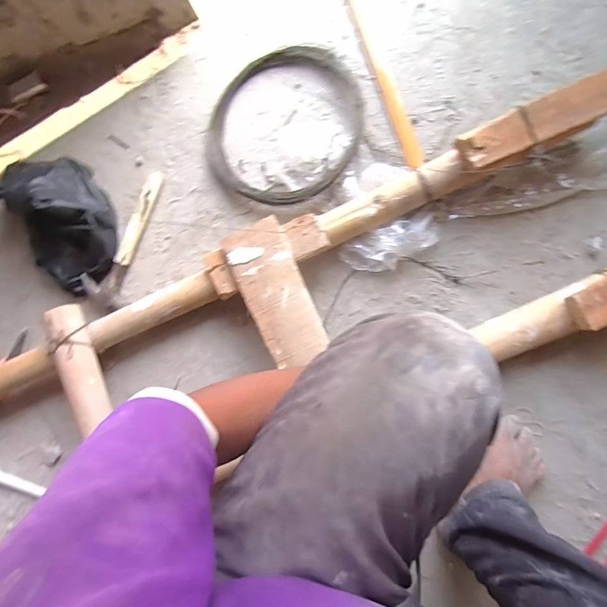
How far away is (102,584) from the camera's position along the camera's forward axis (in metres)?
0.159

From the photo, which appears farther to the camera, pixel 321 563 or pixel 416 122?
pixel 416 122

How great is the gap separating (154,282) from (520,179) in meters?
0.680

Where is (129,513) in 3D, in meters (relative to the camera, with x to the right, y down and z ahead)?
(-0.092, 0.111, 0.194)

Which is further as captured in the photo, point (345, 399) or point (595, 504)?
point (595, 504)

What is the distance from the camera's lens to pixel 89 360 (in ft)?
2.100

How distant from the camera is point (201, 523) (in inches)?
9.49

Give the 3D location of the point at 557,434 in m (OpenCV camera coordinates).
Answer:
(0.412, 0.212, 0.595)

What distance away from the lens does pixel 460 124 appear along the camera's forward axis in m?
0.622

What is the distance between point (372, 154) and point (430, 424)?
1.692 feet

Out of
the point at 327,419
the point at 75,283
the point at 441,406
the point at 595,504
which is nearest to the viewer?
the point at 441,406

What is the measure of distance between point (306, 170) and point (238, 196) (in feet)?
0.434

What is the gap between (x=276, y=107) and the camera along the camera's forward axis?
67.6cm

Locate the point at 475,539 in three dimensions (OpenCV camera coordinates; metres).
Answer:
(0.237, 0.327, 0.507)

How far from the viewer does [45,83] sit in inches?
27.62

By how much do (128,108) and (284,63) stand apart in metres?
0.317

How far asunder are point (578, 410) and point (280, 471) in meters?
0.542

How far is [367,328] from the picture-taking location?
32.9 centimetres

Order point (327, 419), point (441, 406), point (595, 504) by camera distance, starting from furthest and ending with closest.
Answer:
point (595, 504)
point (327, 419)
point (441, 406)

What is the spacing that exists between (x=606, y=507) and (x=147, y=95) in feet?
3.495

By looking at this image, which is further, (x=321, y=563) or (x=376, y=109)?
(x=376, y=109)

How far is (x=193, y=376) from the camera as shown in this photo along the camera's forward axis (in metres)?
0.705

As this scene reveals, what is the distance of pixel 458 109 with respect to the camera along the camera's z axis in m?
0.624
